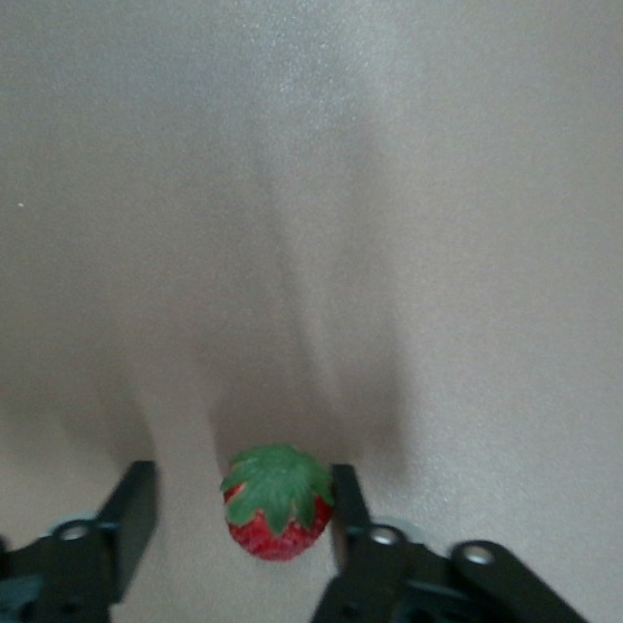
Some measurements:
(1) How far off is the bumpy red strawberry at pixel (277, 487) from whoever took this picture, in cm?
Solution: about 13.3 centimeters
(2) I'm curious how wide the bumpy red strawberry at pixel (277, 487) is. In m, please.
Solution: about 0.029 meters
